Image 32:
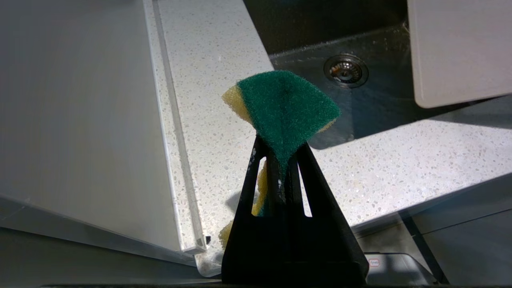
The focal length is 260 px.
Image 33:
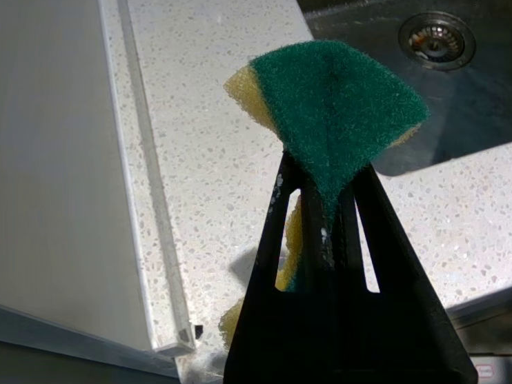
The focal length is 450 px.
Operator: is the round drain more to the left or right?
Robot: right
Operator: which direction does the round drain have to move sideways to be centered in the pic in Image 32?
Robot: left
